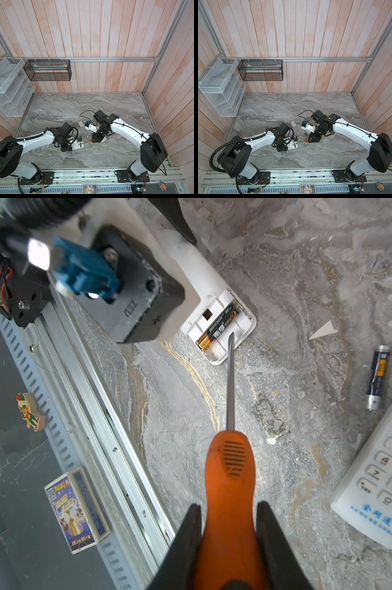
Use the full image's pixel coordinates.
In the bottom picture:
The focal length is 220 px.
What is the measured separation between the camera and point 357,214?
5.34 inches

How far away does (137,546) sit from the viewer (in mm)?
283

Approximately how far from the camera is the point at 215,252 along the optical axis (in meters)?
0.189

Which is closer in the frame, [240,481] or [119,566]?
[240,481]

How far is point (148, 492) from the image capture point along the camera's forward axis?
0.865 ft

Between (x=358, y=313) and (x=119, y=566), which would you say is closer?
(x=358, y=313)

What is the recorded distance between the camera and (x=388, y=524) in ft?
0.427

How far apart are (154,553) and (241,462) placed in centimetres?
24.7

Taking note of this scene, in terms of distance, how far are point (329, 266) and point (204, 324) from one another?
0.341ft

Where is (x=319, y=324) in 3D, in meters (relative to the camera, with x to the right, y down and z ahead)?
(0.095, -0.050, 0.156)

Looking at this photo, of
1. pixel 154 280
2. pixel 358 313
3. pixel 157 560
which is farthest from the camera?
pixel 157 560

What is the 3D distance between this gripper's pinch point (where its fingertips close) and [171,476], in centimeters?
15.7

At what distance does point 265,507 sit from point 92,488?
0.277 meters

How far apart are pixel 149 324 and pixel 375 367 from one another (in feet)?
0.501

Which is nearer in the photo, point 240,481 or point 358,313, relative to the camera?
point 240,481

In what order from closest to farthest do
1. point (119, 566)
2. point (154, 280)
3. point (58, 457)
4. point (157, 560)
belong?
point (154, 280) → point (157, 560) → point (119, 566) → point (58, 457)

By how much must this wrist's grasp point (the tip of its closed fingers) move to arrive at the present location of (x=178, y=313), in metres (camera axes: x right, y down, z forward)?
(-0.021, -0.086, 0.015)

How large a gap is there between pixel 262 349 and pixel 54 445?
12.09 inches

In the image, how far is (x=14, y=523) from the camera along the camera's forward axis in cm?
41.0

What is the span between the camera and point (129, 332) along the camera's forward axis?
0.296 feet

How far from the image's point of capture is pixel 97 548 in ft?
1.038

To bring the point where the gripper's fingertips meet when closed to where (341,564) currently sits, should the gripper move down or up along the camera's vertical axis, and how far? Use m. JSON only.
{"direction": "down", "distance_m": 0.084}

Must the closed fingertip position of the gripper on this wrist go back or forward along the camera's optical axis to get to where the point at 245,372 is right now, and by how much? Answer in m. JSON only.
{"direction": "forward", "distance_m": 0.095}

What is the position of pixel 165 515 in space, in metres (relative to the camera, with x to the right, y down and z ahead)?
(-0.032, 0.128, 0.255)

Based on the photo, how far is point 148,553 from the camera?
27.7cm

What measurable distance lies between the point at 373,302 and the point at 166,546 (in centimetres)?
30.2

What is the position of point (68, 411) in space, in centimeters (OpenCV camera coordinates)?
(-16.0, 2.0, 30.7)
